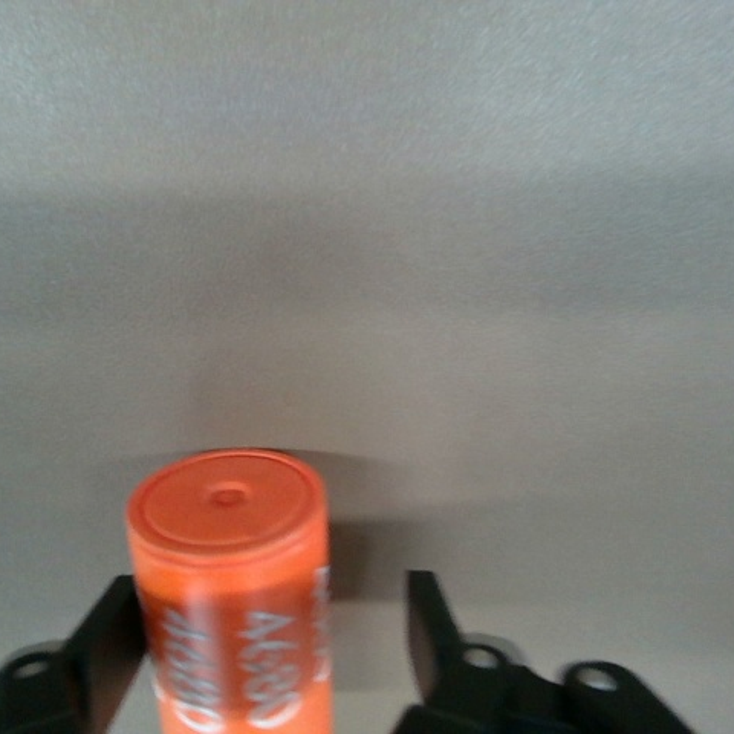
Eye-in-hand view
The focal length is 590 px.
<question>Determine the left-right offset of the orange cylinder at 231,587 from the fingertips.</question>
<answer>6 mm to the left.</answer>
